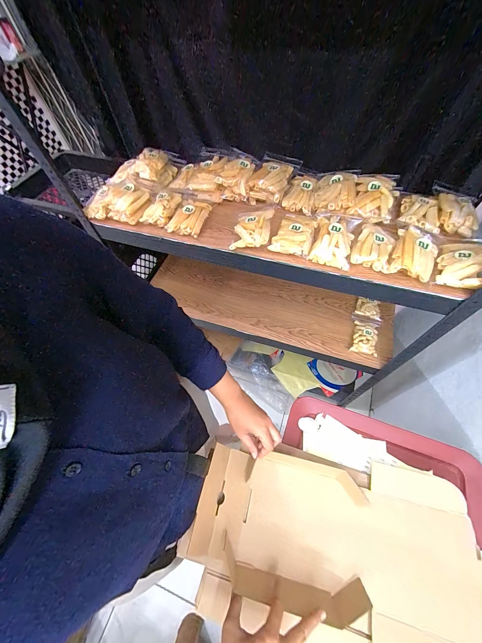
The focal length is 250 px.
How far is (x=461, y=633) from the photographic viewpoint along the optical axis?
354 mm

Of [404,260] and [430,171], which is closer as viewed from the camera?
[404,260]

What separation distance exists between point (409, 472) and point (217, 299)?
73.3cm

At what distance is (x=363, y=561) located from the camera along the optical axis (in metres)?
0.412

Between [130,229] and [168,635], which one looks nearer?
[130,229]

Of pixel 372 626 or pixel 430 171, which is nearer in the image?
pixel 372 626

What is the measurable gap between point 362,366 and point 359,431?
31.7cm

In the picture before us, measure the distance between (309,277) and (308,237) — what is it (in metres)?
0.086

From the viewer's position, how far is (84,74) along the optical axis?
65.3cm

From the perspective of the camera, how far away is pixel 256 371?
3.909ft

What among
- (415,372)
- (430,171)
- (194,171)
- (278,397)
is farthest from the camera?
(278,397)

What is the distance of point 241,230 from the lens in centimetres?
54.9

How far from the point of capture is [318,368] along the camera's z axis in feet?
3.738

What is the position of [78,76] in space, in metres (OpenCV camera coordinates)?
(-0.429, -0.646, 0.658)

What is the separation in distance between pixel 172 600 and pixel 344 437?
954mm

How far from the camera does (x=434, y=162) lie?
0.505 m

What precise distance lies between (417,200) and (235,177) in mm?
407

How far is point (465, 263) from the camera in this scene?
456 mm

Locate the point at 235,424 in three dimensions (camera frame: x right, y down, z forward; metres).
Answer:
(-0.009, 0.176, 0.429)

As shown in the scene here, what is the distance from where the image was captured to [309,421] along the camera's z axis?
1.764ft

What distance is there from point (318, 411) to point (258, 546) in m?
0.260

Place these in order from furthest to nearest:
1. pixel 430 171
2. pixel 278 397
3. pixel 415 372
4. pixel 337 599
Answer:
pixel 278 397
pixel 415 372
pixel 430 171
pixel 337 599

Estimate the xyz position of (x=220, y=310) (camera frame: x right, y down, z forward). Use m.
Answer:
(-0.076, -0.040, 0.929)
